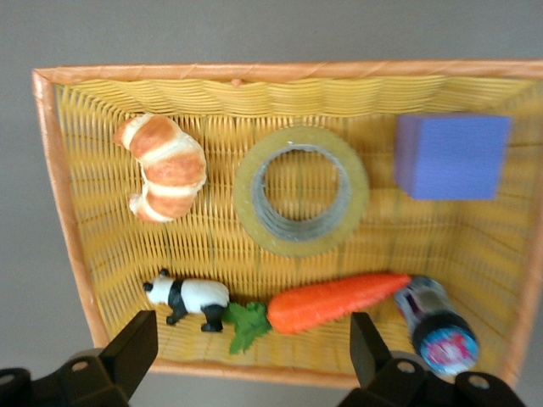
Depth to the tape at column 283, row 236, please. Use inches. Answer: Close to 11.2 inches.
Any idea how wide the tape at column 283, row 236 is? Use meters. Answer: Somewhere near 0.110 meters.
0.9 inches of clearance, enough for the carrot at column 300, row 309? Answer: no
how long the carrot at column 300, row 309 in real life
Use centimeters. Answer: I'd guess 13.9 centimeters.
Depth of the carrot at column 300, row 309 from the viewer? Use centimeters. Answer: The depth is 32.2 centimeters.
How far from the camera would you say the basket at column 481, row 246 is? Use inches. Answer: 11.6 inches, roughly.
